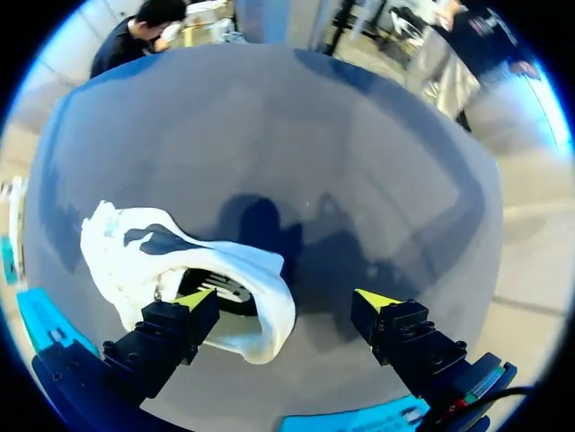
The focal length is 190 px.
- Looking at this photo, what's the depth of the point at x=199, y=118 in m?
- 0.215 metres
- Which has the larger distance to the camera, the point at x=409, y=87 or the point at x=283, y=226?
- the point at x=409, y=87
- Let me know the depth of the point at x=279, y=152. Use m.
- 0.222 metres
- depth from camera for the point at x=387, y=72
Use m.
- 0.249 metres
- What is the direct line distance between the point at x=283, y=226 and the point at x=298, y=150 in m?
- 0.095 metres
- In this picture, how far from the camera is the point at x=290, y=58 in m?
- 0.233 metres
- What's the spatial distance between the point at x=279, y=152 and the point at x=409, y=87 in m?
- 0.322 metres
